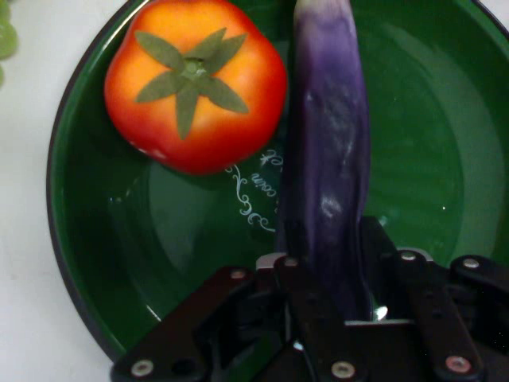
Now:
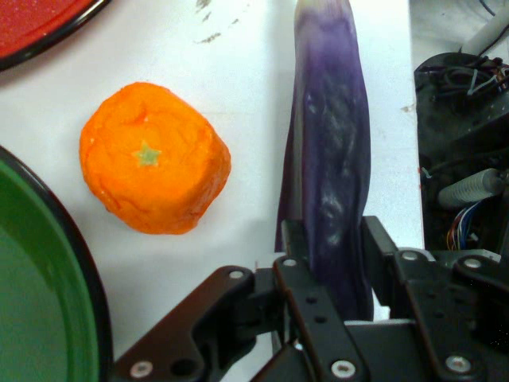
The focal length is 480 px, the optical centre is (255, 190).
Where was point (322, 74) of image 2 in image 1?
moved
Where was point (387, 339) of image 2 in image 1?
on the gripper
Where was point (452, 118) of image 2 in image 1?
out of view
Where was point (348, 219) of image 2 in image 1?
moved
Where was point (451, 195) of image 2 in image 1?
out of view
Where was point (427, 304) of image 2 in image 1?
on the gripper
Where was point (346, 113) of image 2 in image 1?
moved
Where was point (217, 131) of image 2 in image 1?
out of view
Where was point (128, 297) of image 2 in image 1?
out of view
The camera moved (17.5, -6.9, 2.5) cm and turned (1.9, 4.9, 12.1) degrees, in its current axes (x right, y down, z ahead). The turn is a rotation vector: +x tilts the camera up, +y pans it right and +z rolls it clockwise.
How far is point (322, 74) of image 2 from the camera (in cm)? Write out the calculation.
Match in image 1: it moved, so can't triangulate
Depth ~ 19.2 cm
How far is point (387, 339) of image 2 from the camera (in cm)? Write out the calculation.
Match in image 1: it moves with the camera, so can't triangulate
Depth ~ 11.2 cm
